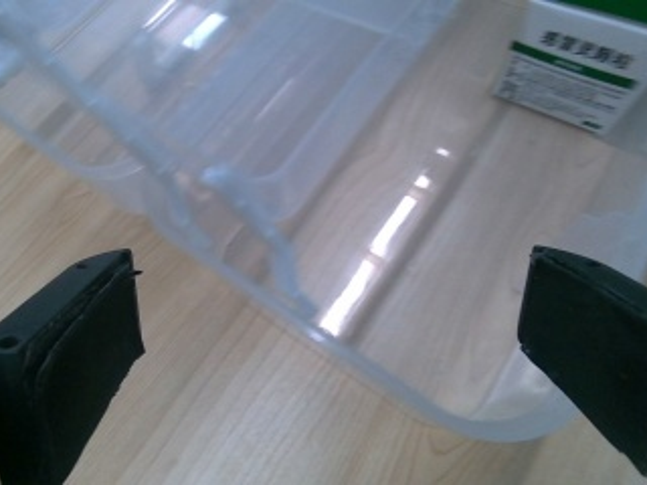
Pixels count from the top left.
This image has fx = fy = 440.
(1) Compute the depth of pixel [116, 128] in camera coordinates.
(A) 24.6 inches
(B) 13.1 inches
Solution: (B)
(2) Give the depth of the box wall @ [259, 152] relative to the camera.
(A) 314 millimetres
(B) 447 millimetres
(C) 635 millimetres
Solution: (A)
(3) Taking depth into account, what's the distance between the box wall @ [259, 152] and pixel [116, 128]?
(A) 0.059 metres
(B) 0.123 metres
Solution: (B)
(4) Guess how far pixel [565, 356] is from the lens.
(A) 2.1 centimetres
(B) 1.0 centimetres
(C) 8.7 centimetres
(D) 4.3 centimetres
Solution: (C)
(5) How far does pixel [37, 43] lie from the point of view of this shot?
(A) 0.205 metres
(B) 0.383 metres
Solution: (B)
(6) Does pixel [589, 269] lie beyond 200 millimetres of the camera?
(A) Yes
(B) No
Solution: (B)
